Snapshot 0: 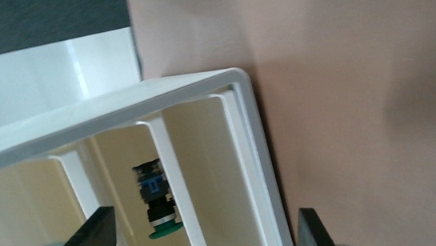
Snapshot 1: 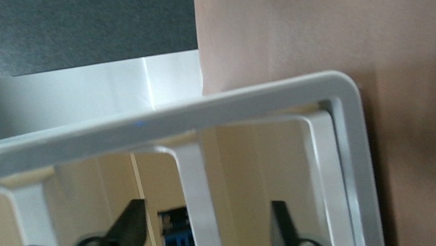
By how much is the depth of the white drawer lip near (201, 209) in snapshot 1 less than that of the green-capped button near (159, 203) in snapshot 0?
18.8 cm
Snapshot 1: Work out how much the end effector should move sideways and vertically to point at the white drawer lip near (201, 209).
Left 0.1 cm, up 2.1 cm
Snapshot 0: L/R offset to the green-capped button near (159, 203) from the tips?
Left 6.0 cm
